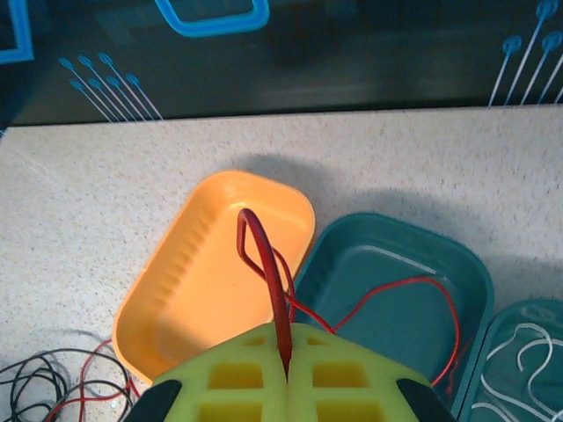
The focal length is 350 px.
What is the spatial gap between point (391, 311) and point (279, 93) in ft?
1.081

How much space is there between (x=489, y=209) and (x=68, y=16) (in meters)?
0.567

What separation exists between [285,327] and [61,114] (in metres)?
0.721

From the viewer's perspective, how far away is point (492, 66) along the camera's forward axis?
0.398 meters

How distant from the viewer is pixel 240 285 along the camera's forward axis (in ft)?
1.371

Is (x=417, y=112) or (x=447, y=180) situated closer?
(x=447, y=180)

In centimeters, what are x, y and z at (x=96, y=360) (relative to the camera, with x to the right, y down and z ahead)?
(-23.2, 18.2, 42.5)

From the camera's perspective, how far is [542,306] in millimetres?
278

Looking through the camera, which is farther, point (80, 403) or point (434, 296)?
point (80, 403)

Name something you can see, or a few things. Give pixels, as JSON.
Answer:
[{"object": "red cable", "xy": [270, 273]}]

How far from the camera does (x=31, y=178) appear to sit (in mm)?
608

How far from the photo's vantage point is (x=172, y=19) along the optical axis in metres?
0.416

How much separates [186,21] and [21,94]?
1.263ft

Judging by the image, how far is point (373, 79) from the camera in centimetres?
44.4

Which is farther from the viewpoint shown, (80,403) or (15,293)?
(15,293)

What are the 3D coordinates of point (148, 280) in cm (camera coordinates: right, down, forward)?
(-15.4, 7.5, 39.2)

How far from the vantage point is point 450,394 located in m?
0.281

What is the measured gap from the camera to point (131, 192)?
0.532m
